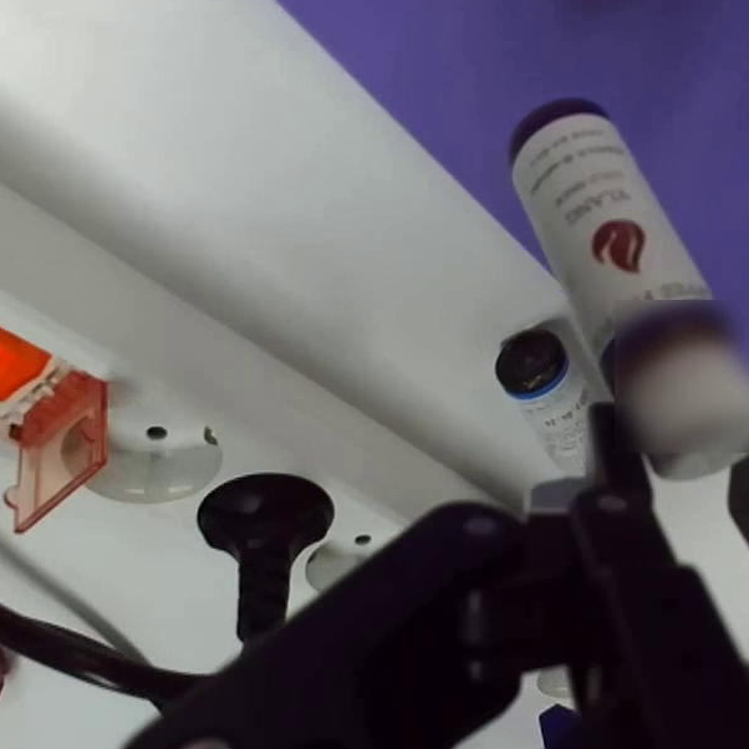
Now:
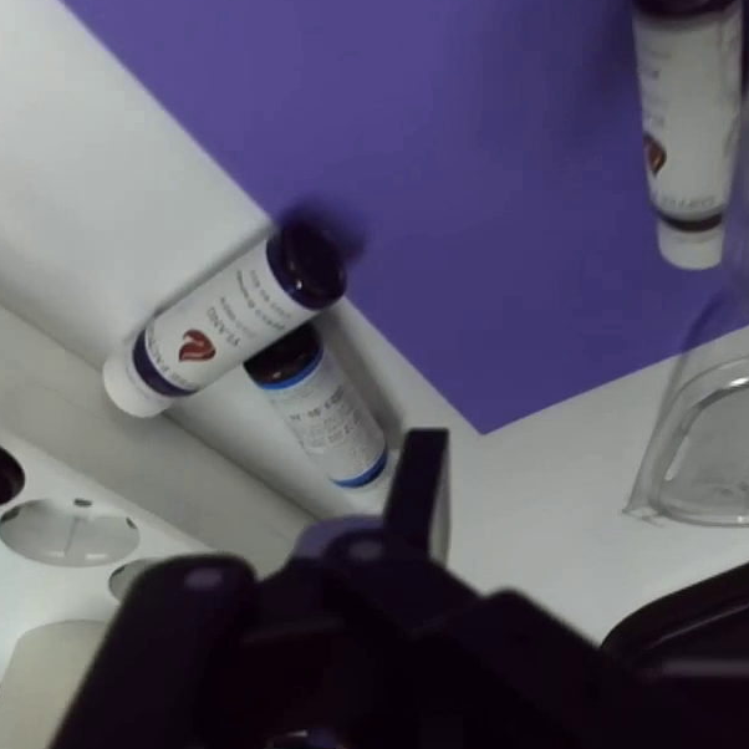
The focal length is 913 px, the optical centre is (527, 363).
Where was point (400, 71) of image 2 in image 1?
[626, 85]
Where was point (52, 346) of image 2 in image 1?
[331, 395]
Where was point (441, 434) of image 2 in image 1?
moved
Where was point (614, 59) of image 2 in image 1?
out of view
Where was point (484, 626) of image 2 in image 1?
on the gripper
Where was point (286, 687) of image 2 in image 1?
on the gripper
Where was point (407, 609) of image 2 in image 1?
on the gripper
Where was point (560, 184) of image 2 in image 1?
out of view
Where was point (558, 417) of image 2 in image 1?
out of view
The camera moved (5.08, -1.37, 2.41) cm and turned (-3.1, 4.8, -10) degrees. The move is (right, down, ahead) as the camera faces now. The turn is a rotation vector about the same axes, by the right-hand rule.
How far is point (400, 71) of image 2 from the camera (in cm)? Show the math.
Match in image 1: (626, 85)
Lens distortion: small
Corrected for the turn = (626, 85) rotated by (3.1, -4.8, 10) degrees = (602, 48)
Shift in x = 602 − 400 = 202 px
Pixels from centre = 602 − 527 = 75 px
Depth = (focal length × move right − pixels from centre × move ahead) / shift = (913 × 5.08 − 75 × 2.41) / 202 = (4638.04 − 180.75) / 202 = 4457.29 / 202 = 22.1 cm
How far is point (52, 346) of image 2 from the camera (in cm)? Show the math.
Match in image 1: (331, 395)
Lens distortion: small
Corrected for the turn = (331, 395) rotated by (3.1, -4.8, 10) degrees = (251, 304)
Shift in x = 251 − 52 = 199 px
Pixels from centre = 251 − 527 = -276 px
Depth = (focal length × move right − pixels from centre × move ahead) / shift = (913 × 5.08 − (-276) × 2.41) / 199 = (4638.04 − (-665.16)) / 199 = 5303.2 / 199 = 26.6 cm
